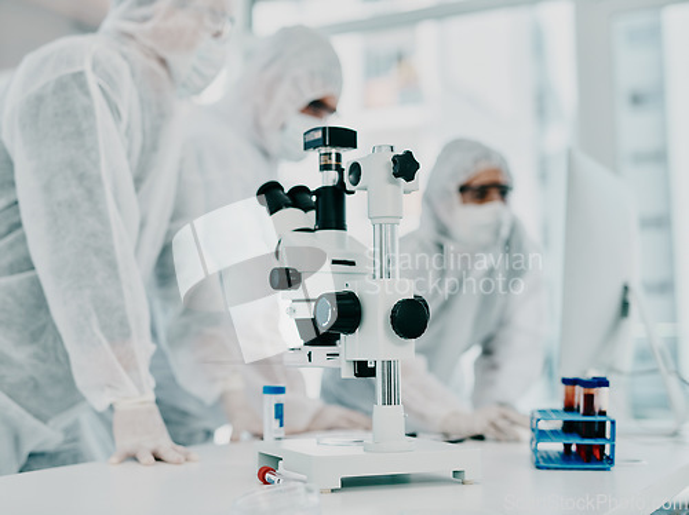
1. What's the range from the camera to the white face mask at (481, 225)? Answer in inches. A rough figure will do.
Somewhere near 97 in.
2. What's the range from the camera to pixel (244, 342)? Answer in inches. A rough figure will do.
Somewhere near 86 in.
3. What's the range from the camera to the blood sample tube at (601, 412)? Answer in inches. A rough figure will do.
Somewhere near 66 in.
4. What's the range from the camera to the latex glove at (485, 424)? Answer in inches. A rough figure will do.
Somewhere near 79 in.
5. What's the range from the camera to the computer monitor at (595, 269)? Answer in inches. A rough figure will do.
Somewhere near 77 in.
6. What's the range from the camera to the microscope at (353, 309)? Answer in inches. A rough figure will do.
Somewhere near 58 in.
